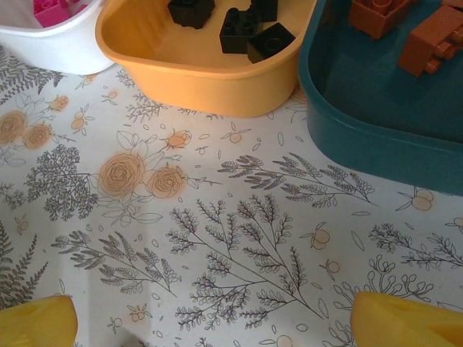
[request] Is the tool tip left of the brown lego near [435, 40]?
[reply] Yes.
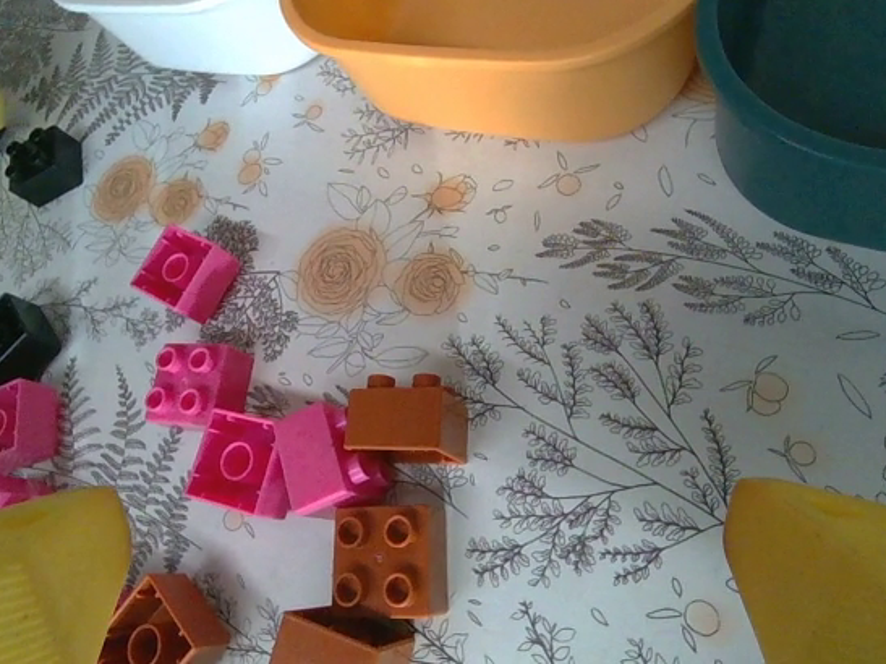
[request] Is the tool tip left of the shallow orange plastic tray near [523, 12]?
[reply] Yes.
